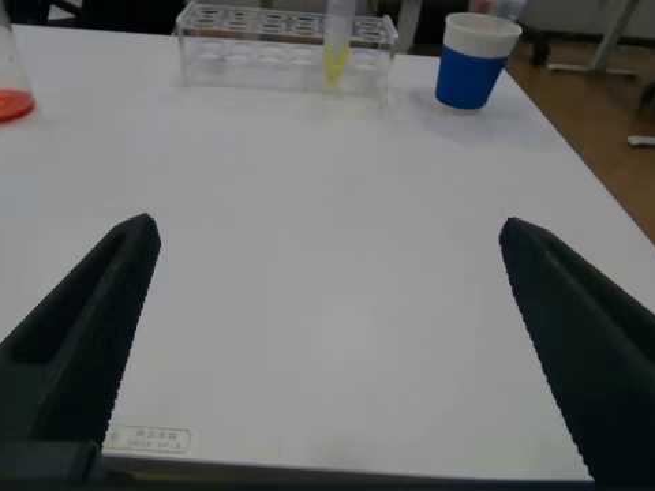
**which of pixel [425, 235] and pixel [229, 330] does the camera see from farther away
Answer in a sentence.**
When pixel [425, 235] and pixel [229, 330] are compared by camera distance, the farther is pixel [425, 235].

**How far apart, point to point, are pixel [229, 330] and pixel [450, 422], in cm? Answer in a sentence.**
The vector from pixel [229, 330] to pixel [450, 422] has a length of 13.4 centimetres.

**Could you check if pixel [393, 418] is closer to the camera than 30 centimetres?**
Yes

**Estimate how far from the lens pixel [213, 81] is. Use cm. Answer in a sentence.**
The camera depth at pixel [213, 81] is 51.3 centimetres.

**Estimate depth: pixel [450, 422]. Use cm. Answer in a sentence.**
Pixel [450, 422] is at a depth of 23.9 centimetres.

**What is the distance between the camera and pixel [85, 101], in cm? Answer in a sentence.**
The estimated depth of pixel [85, 101] from the camera is 45.7 centimetres.

